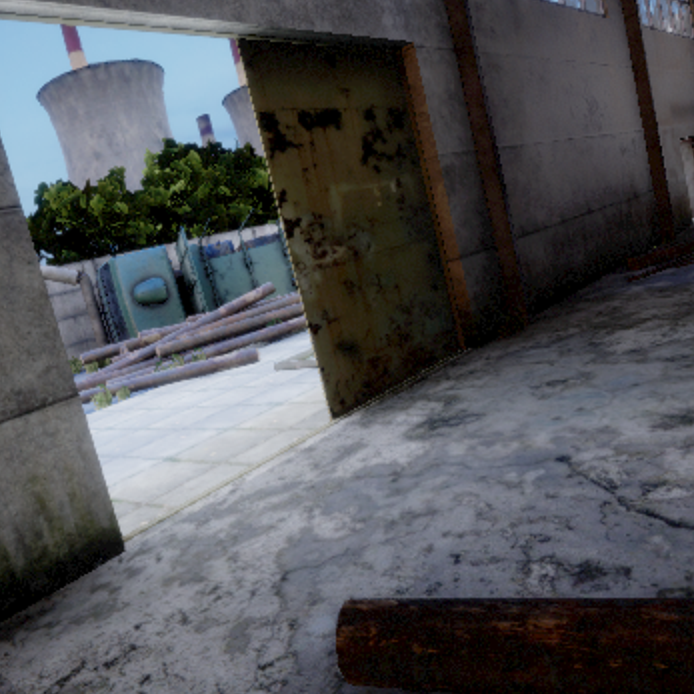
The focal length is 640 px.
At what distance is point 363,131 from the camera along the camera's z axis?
7525mm

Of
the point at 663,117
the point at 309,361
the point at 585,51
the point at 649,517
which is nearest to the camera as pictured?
the point at 649,517

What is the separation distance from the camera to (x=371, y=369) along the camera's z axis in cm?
723

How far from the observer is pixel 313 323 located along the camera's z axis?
6.54 metres

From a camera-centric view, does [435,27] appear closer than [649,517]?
No

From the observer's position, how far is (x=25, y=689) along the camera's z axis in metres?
2.93

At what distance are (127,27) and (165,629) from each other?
4556mm

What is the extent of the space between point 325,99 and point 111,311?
15029 mm

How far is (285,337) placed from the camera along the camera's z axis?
52.4 feet

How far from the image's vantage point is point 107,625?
341 centimetres

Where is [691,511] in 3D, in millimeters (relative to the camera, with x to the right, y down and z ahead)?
(1675, 824, 3487)

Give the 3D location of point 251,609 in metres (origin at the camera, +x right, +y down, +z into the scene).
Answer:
(-0.52, 1.38, 3.30)

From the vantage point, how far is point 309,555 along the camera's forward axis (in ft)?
12.4

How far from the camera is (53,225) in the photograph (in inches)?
976

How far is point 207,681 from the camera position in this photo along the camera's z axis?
2.76 metres

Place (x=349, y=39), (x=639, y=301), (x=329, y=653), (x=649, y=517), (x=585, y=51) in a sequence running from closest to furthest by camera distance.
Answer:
(x=329, y=653) < (x=649, y=517) < (x=349, y=39) < (x=639, y=301) < (x=585, y=51)

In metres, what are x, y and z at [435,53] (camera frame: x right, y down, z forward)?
(1.04, -3.75, 8.52)

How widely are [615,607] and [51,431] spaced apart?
3.38 meters

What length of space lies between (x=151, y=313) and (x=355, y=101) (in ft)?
44.1

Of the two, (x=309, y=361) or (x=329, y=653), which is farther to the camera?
(x=309, y=361)

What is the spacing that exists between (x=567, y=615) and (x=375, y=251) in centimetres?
561

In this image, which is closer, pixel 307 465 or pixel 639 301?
pixel 307 465

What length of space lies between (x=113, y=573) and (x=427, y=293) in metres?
5.35
